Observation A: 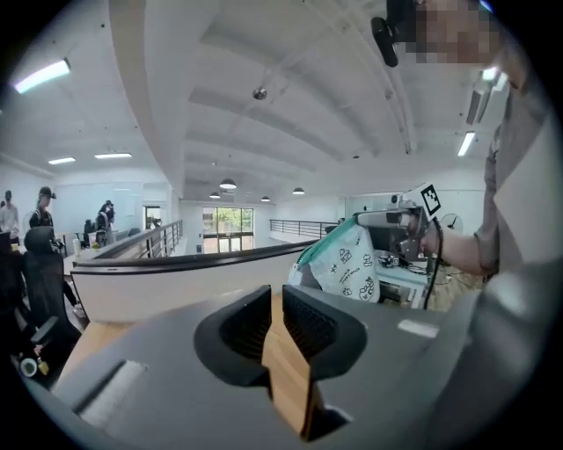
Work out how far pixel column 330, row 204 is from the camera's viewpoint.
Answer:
Pixel column 330, row 204 sits about 633 cm away.
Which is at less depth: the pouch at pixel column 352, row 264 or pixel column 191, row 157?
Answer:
I'd say the pouch at pixel column 352, row 264.
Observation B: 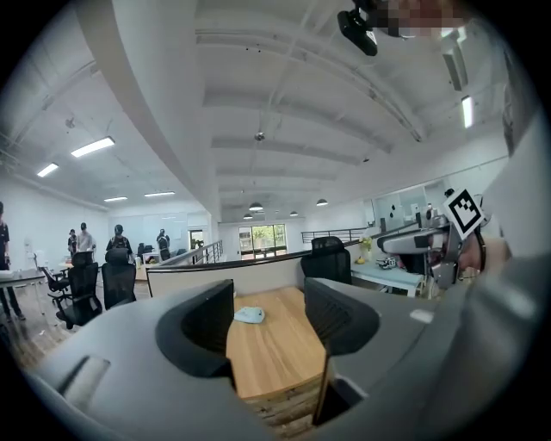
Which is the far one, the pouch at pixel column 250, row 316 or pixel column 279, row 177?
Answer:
Pixel column 279, row 177.
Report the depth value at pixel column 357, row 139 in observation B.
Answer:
It's about 313 cm away.
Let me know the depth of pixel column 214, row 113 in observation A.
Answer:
255 cm, roughly.
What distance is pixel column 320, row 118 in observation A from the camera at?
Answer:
About 288 cm from the camera.
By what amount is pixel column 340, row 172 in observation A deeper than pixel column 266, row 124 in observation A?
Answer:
Depth difference is 244 cm.
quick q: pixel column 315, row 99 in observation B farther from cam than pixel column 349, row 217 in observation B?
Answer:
no
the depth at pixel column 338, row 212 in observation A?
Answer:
Its depth is about 608 cm.
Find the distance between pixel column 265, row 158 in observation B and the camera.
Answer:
Close to 428 cm.
